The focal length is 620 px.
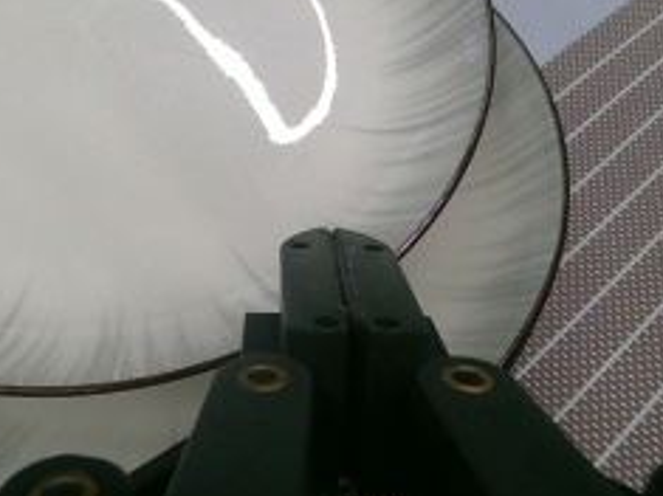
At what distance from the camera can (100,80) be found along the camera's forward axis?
6.92 inches

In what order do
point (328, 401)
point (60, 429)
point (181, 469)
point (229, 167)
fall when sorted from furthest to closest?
1. point (229, 167)
2. point (60, 429)
3. point (328, 401)
4. point (181, 469)

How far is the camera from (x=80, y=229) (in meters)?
0.154

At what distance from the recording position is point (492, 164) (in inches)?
6.08

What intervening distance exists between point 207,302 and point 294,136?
0.057m

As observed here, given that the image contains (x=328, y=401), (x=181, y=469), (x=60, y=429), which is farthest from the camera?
(x=60, y=429)

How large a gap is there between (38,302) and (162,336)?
3.2cm

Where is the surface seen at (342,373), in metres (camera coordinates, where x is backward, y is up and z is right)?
(-0.080, -0.016, 0.001)

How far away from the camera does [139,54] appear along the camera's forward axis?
0.593ft

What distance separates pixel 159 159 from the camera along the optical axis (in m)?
0.166

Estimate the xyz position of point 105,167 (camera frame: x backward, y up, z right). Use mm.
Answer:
(-164, 22, -62)

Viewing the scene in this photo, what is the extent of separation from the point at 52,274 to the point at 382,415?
0.101 metres

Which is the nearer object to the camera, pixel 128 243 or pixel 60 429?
pixel 60 429

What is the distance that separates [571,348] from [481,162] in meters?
0.052

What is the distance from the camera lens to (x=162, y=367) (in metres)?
0.126

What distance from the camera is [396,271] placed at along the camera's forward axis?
9.4 cm

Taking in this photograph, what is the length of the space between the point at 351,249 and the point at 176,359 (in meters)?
0.051

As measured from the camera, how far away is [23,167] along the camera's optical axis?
16.2 cm

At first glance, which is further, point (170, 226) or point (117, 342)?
point (170, 226)

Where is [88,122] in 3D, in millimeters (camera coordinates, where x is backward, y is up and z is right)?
(-169, 36, -69)

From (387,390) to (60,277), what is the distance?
9.9cm

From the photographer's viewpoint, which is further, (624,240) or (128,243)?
(624,240)

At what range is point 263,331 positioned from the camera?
0.295ft
